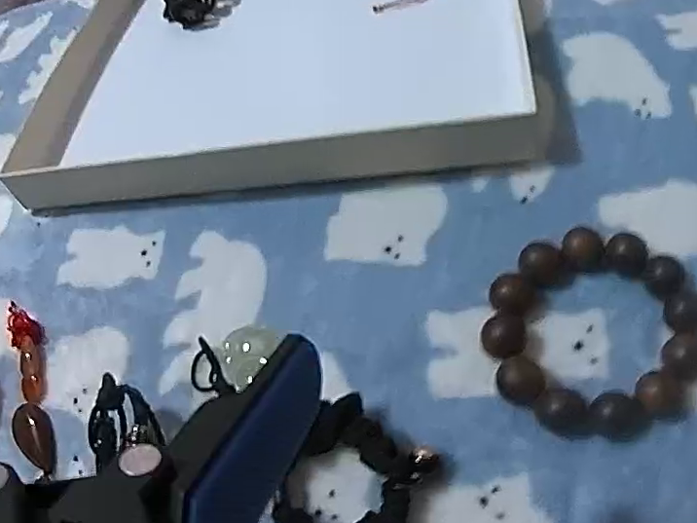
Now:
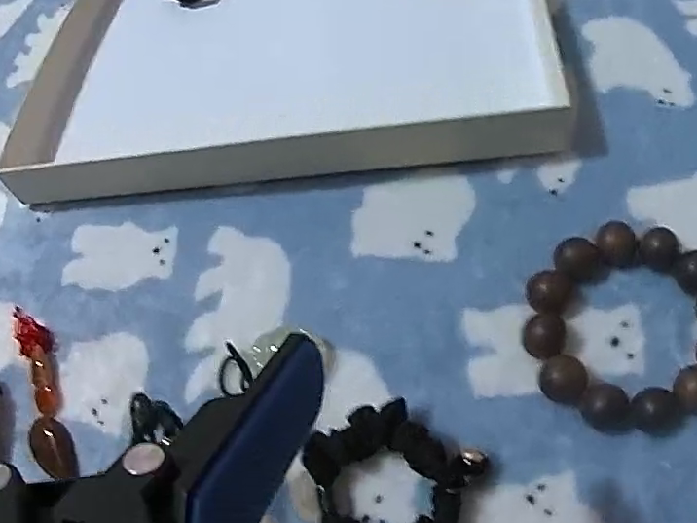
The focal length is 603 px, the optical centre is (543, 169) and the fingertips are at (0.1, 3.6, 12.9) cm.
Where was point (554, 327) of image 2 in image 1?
[513, 329]
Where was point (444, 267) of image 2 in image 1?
[412, 271]
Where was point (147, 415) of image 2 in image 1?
[113, 397]
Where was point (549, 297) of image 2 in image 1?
[510, 300]
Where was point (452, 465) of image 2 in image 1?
[402, 460]
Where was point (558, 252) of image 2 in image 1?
[522, 257]
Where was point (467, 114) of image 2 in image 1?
[441, 121]
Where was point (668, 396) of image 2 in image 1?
[629, 401]
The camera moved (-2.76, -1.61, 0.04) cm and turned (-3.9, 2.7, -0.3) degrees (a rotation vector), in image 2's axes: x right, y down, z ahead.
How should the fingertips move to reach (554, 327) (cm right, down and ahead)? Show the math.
Same point in image 1: (513, 329)
Lens distortion: small
With the camera's turn undone = (513, 329) rotated by (3.9, -2.7, 0.3) degrees = (484, 286)
Parallax in x = 484 - 554 = -70 px
Pixels from centre = 484 - 543 = -59 px
Depth = (focal length · move right - pixels from centre · move ahead) / parallax = (603 · (-2.76) - (-59) · 0.04) / (-70) = (-1664.28 - (-2.36)) / (-70) = -1661.92 / (-70) = 23.7 cm
Right of the camera = (x - centre x) · depth / focal length = (554 - 543) · 23.7 / 603 = 0.4 cm
Down from the camera = (y - centre y) · depth / focal length = (327 - 169) · 23.7 / 603 = 6.2 cm
From the fingertips = (right, down, depth) - fingertips = (0.4, 6.2, 23.7) - (0.1, 3.6, 12.9) = (0.3, 2.6, 10.8) cm
Would closing now pinch that exact spot? no
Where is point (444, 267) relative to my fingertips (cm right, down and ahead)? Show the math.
Same point in image 1: (412, 271)
Lens distortion: small
With the camera's turn undone = (412, 271) rotated by (3.9, -2.7, 0.3) degrees = (383, 229)
Parallax in x = 383 - 444 = -61 px
Pixels from centre = 383 - 543 = -160 px
Depth = (focal length · move right - pixels from centre · move ahead) / parallax = (603 · (-2.76) - (-160) · 0.04) / (-61) = (-1664.28 - (-6.4)) / (-61) = -1657.88 / (-61) = 27.2 cm
Right of the camera = (x - centre x) · depth / focal length = (444 - 543) · 27.2 / 603 = -4.5 cm
Down from the camera = (y - centre y) · depth / focal length = (267 - 169) · 27.2 / 603 = 4.4 cm
From the fingertips = (right, down, depth) - fingertips = (-4.5, 4.4, 27.2) - (0.1, 3.6, 12.9) = (-4.6, 0.8, 14.3) cm
Would closing now pinch that exact spot? no
